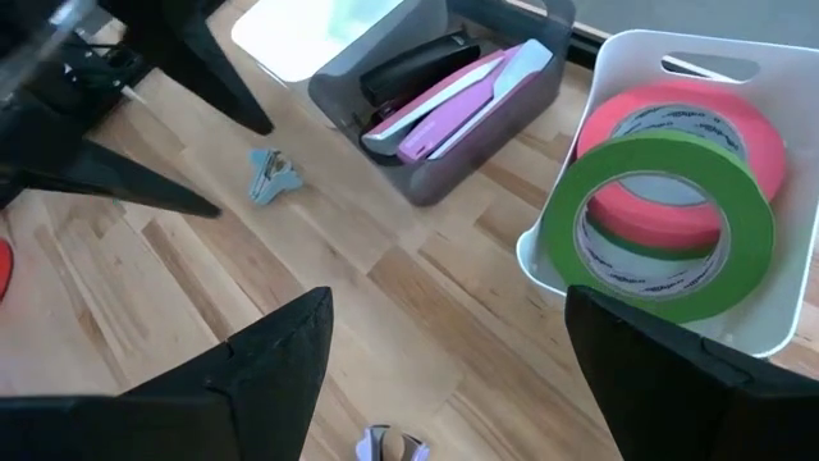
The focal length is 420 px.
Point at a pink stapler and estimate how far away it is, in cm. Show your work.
Location: (456, 117)
Edge pixels: (405, 162), (541, 43)
Size in the image = √((541 − 405)² + (162 − 43)²) = 181 px
Physical size ≈ 15.5 cm
Depth = focal length × physical size / size in the image = 420 × 15.5 / 181 = 36.0 cm
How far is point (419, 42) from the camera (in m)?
0.419
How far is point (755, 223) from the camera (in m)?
0.215
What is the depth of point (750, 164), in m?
0.256
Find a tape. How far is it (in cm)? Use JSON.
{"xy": [689, 295], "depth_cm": 24.8}
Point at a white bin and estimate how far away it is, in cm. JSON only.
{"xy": [755, 327], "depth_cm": 21.7}
